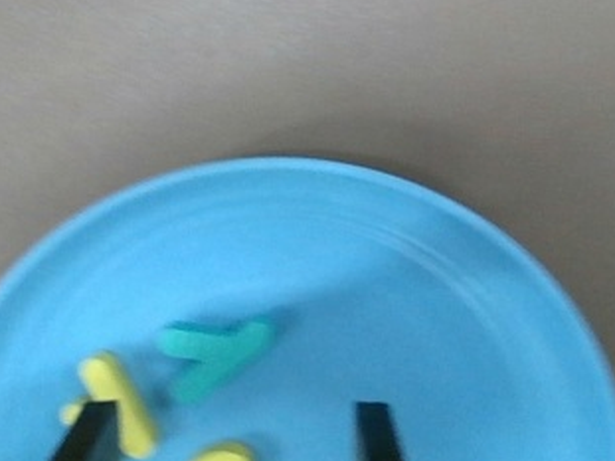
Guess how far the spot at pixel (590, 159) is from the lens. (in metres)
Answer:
0.233 m.
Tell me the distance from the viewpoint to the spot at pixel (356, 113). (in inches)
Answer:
9.0 in.
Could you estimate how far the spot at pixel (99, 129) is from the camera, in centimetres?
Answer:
22.6 cm.
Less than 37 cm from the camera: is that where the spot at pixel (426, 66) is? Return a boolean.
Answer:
True
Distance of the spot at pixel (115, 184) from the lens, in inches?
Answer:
9.1 in.
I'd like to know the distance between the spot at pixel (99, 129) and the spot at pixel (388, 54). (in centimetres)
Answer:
8.9 cm.
